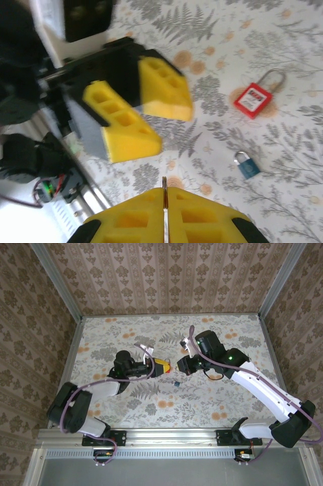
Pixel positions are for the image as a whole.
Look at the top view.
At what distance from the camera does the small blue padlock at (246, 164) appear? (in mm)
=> 295 mm
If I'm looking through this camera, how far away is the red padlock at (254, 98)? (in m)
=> 0.304 m
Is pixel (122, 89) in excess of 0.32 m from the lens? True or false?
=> false
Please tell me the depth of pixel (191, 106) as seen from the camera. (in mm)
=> 155 mm
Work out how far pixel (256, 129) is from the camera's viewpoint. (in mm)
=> 310 mm
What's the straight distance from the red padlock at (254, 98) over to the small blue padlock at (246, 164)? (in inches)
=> 4.0 in
